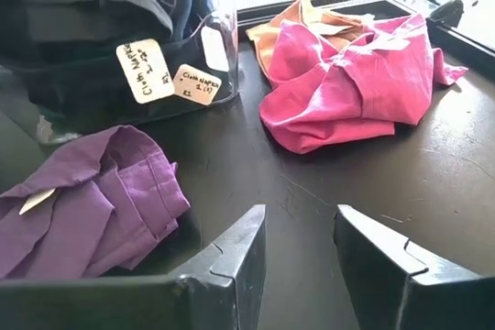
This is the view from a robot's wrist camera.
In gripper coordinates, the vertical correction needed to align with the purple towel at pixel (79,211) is 4 cm down.
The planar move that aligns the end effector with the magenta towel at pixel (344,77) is 5 cm right and 4 cm up.
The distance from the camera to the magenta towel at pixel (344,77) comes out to 28 cm.
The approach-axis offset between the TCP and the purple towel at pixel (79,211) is 8 cm.
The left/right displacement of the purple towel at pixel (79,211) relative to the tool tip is 15 cm left.
